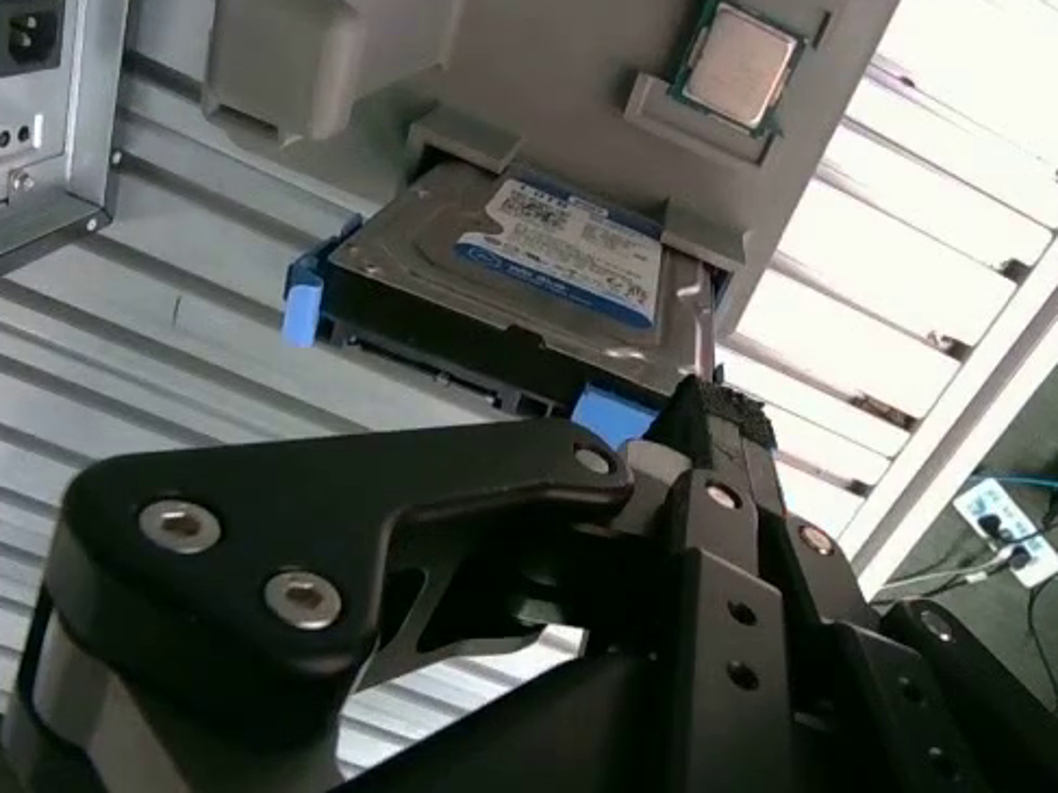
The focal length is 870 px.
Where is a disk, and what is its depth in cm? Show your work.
Pixel: (544, 259)
Opposite edges: (358, 232), (703, 322)
Span in pixels = sqrt((703 - 358)**2 + (322 - 232)**2) = 357 px
Physical span ~ 10.4 cm
Depth = focal length * physical span / span in pixels = 870 * 10.4 / 357 = 25.3 cm
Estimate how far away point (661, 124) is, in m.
0.314
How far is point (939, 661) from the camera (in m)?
0.110
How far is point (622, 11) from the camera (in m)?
0.304
